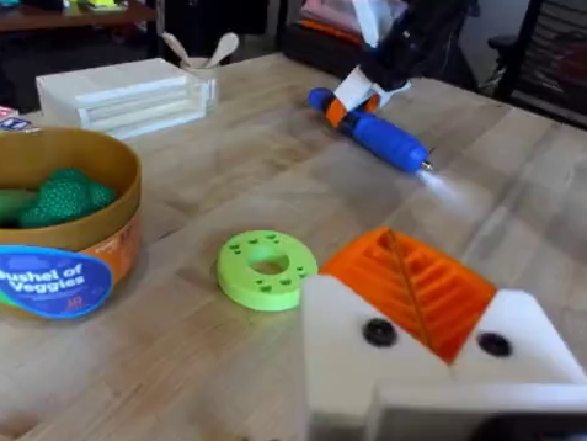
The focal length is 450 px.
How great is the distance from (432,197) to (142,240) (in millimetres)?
351

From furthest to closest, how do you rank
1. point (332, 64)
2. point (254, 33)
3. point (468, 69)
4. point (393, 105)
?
point (254, 33)
point (468, 69)
point (332, 64)
point (393, 105)

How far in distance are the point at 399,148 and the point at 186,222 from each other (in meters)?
0.305

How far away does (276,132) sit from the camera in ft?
2.131

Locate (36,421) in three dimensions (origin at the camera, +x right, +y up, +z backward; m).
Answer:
(-0.160, -0.125, -0.271)

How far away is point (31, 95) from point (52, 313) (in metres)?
2.416

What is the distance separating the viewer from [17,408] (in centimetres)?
27.6

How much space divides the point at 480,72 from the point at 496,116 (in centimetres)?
161.3

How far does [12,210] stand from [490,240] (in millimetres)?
462

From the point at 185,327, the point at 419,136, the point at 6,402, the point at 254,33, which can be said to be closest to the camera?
the point at 6,402

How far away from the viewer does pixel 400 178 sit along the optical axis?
594 mm

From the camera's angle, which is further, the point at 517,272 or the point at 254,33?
the point at 254,33

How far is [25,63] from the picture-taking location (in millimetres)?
2605

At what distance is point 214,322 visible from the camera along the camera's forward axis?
1.163ft

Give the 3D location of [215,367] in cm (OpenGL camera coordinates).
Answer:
(-5.6, -10.6, -32.1)

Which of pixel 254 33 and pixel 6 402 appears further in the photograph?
pixel 254 33

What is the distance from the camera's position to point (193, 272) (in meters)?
0.396

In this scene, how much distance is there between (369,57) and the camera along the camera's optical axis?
0.593 metres

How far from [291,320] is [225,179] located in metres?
0.222

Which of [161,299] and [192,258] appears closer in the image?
[161,299]

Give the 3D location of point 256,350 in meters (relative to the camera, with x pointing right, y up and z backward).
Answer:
(-0.028, -0.099, -0.339)

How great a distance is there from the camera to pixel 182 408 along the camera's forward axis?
29.2 cm

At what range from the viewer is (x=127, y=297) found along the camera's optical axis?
1.188 feet
